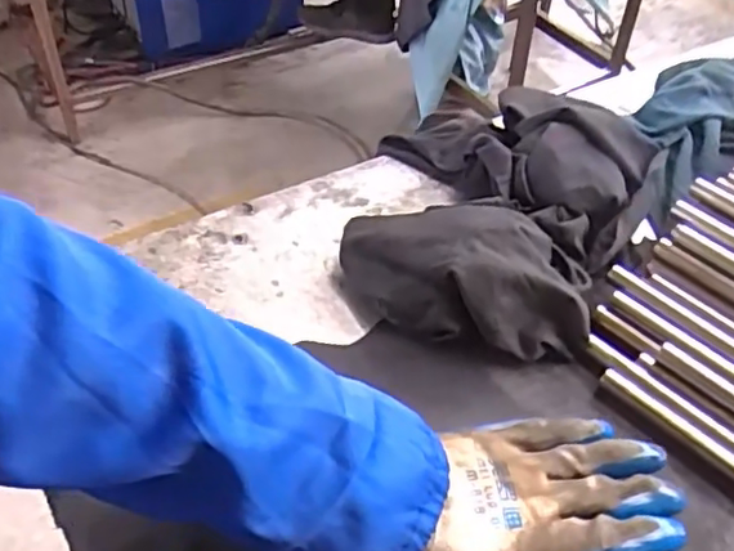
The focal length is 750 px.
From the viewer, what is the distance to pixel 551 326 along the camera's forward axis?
485 mm

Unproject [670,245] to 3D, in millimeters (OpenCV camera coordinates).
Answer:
(210, -21, 521)

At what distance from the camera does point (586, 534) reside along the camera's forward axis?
0.375 meters

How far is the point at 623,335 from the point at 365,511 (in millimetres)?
249

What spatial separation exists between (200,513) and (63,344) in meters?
0.100

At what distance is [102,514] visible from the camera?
39.9cm

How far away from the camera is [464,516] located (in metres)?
0.358

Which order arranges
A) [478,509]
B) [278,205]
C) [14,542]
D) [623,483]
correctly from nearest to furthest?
[478,509]
[623,483]
[278,205]
[14,542]

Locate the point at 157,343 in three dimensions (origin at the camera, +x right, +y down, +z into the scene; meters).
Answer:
(-0.084, 0.027, 0.301)

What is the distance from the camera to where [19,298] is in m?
0.283

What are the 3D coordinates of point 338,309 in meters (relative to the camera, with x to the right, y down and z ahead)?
(-0.020, 0.023, 0.512)

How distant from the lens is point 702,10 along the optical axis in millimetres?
2361

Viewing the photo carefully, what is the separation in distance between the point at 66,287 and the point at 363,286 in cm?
24.8

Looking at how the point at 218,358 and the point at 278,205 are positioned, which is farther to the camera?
the point at 278,205

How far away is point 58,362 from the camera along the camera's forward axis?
11.20 inches

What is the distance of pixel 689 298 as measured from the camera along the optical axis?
513 millimetres

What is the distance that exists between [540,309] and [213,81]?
62.92 inches

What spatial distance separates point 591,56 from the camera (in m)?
2.138

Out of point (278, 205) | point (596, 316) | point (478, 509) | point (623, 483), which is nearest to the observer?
point (478, 509)

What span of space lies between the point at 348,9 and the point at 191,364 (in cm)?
179.1

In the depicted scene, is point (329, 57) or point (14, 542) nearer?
point (14, 542)

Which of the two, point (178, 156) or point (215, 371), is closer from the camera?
point (215, 371)

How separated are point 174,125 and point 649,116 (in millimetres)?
1385
